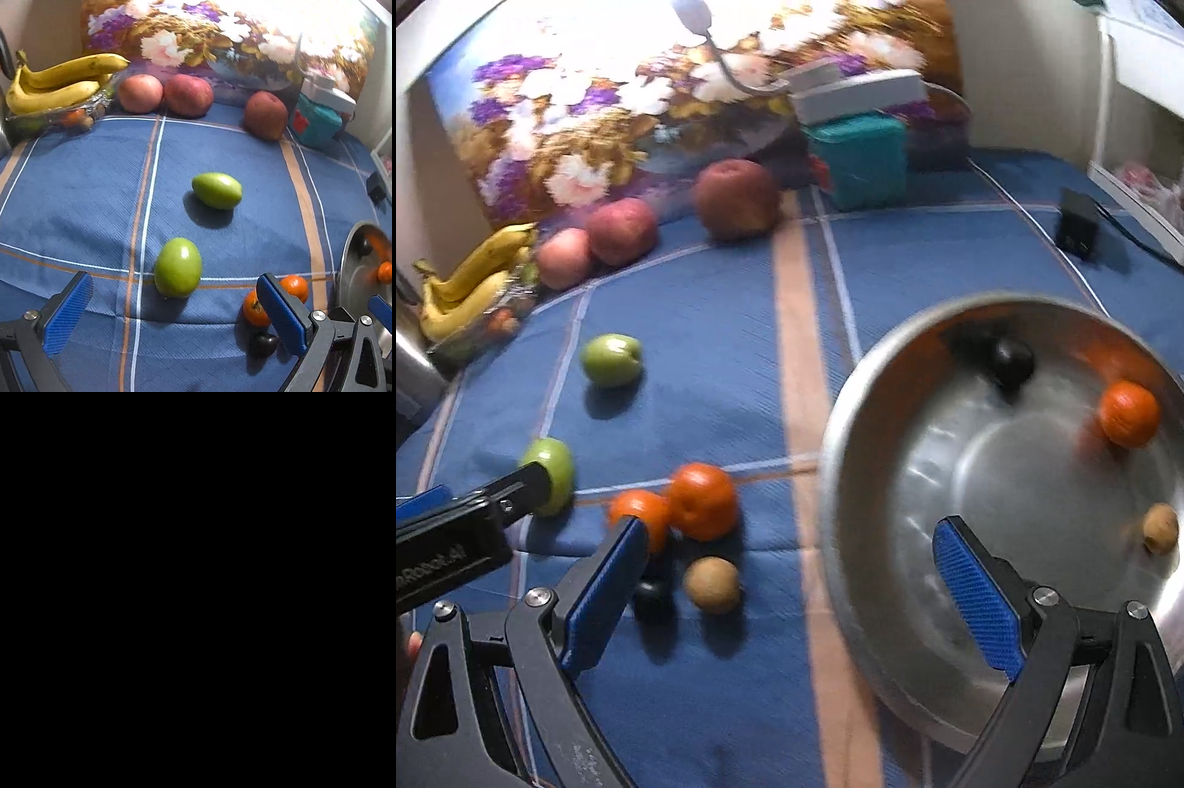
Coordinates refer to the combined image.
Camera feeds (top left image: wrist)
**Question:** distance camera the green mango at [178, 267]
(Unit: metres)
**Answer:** About 0.143m

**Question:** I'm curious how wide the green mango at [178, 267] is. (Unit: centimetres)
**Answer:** About 3.8cm

